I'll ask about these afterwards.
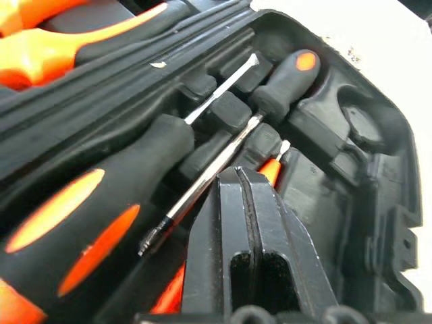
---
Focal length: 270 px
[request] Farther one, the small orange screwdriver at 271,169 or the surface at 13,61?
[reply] the small orange screwdriver at 271,169
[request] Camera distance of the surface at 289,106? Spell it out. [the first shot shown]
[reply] one hundred fifty-three millimetres
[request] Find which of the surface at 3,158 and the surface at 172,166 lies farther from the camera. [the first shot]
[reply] the surface at 172,166
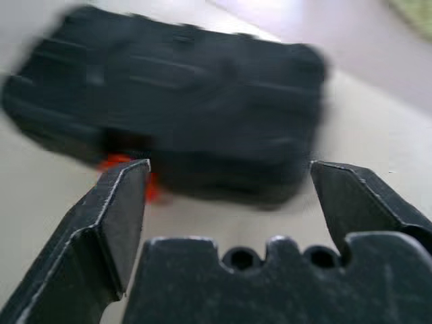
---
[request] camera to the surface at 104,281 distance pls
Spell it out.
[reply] sixty-five millimetres
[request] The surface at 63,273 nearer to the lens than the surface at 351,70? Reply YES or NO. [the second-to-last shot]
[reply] YES
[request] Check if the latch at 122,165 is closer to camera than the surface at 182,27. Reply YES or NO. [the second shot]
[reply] YES
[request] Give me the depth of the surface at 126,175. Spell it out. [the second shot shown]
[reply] seventy-eight millimetres
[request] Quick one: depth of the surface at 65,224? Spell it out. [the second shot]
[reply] fifty-nine millimetres
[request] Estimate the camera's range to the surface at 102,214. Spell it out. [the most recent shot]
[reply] sixty-one millimetres
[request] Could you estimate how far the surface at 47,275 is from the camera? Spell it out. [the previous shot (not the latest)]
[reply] sixty-four millimetres
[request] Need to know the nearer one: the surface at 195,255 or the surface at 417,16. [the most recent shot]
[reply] the surface at 195,255
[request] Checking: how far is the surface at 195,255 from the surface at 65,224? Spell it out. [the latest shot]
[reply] thirty millimetres
